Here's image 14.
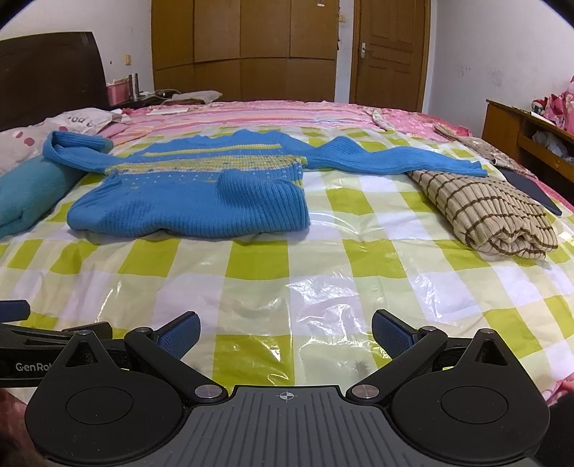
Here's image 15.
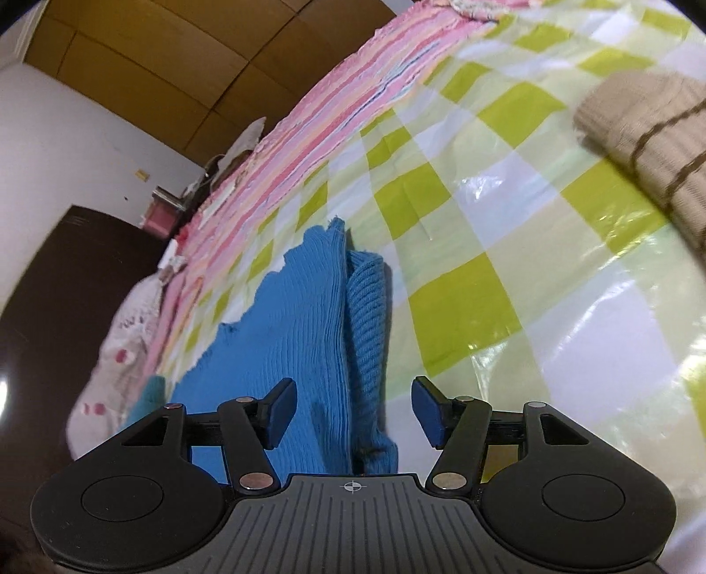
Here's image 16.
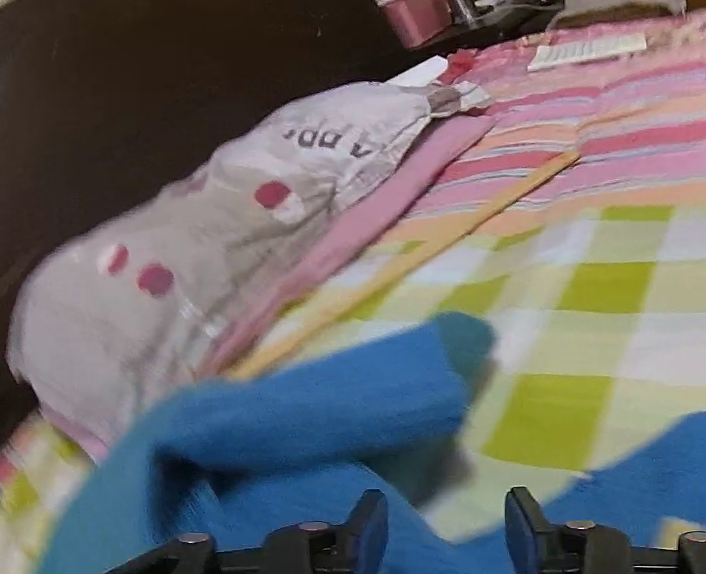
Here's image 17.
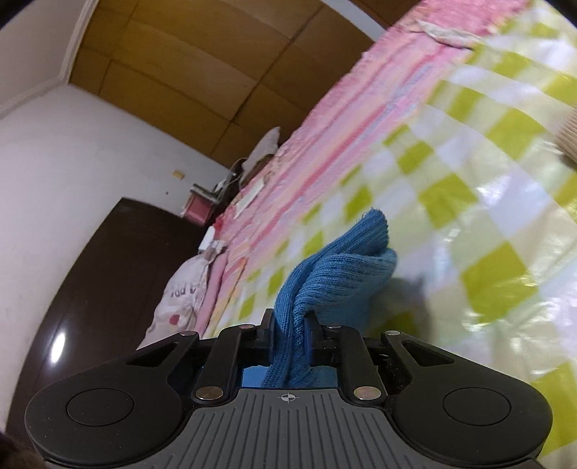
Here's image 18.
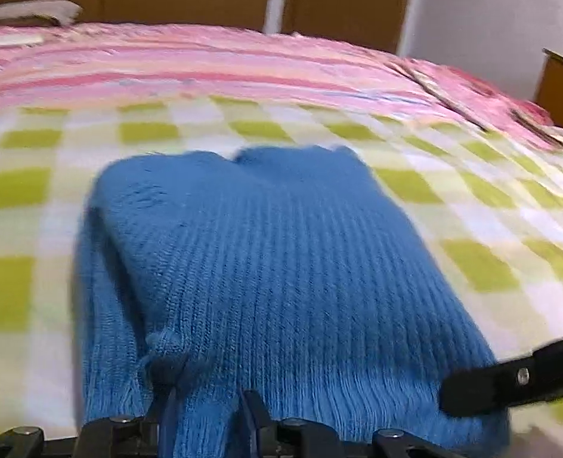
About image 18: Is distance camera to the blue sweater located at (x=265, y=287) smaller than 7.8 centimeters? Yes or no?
no
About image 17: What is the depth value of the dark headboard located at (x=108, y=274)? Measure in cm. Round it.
109 centimeters
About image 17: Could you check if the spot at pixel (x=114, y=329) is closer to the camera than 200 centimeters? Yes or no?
yes
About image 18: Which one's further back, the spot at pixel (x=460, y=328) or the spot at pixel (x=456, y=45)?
the spot at pixel (x=456, y=45)
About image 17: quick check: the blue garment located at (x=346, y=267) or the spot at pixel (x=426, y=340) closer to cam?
the blue garment located at (x=346, y=267)
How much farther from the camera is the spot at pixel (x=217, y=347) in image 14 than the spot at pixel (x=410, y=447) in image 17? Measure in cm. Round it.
13 centimeters
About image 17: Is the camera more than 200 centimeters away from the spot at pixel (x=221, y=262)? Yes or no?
no
